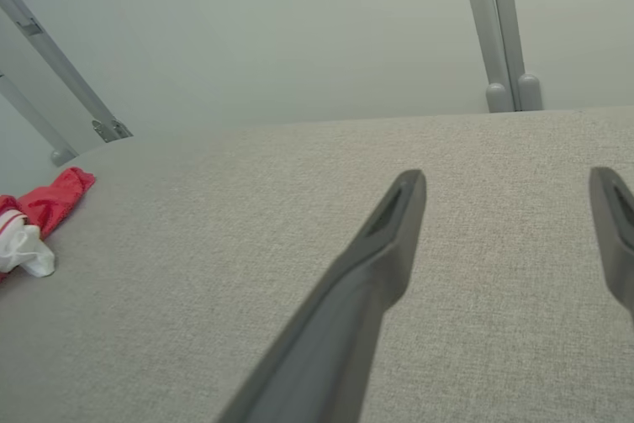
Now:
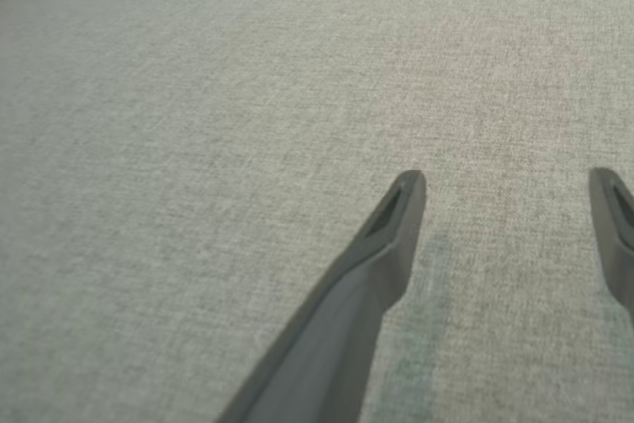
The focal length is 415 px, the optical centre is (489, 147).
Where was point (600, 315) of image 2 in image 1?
[534, 421]
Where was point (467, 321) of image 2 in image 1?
out of view
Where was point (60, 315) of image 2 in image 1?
hidden
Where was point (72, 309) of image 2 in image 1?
hidden
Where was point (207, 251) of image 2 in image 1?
hidden
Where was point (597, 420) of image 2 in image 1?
out of view
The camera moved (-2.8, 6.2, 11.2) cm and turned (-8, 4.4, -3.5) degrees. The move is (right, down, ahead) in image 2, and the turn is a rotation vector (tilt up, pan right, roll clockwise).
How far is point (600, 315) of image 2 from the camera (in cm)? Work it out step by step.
In image 1: (534, 421)
Lens distortion: small
Corrected for the turn = (534, 421) rotated by (8, -4.4, 3.5) degrees = (486, 345)
Parallax in x = 486 − 600 = -114 px
Pixels from centre = 486 − 489 = -3 px
Depth = (focal length × move right − pixels from centre × move ahead) / parallax = (415 × (-2.8) − (-3) × 11.2) / (-114) = (-1162 − (-33.6)) / (-114) = -1128.4 / (-114) = 9.9 cm
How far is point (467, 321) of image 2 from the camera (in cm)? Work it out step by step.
In image 1: out of view, so can't triangulate
Depth ≈ 10.0 cm
